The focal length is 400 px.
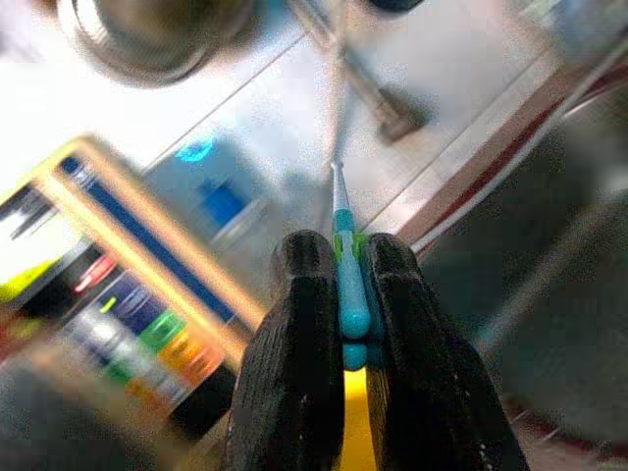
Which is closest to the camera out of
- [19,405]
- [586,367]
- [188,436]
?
[19,405]

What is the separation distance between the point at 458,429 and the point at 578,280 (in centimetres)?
49.6

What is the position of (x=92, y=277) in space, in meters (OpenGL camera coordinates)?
(-0.156, -0.031, -0.274)

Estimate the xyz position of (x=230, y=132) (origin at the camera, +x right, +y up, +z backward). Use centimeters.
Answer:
(-10.6, 12.1, -47.7)

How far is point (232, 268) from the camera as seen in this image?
11.97 inches

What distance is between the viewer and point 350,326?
0.07 m

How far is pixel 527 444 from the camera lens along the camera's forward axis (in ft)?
0.65

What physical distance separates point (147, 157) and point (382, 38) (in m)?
0.33

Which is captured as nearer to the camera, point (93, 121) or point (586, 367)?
point (586, 367)

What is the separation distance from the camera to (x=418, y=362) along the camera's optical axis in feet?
0.21

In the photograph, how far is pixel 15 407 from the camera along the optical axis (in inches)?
8.42

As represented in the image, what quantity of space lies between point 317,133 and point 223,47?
5.90 inches

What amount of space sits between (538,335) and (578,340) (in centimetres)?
4.0

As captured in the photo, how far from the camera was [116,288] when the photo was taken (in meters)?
0.28

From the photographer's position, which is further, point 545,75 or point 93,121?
point 545,75

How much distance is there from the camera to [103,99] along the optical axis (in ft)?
1.46

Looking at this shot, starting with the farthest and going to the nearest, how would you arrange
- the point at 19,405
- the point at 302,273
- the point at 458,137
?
the point at 458,137 → the point at 19,405 → the point at 302,273

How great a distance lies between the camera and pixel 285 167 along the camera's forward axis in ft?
1.62

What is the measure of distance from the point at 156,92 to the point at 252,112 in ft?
0.37

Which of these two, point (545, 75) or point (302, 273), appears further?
point (545, 75)

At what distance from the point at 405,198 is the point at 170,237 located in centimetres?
34.3

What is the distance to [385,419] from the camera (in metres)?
0.06

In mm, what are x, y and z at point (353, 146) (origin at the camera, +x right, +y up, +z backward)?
(47, 112, -515)
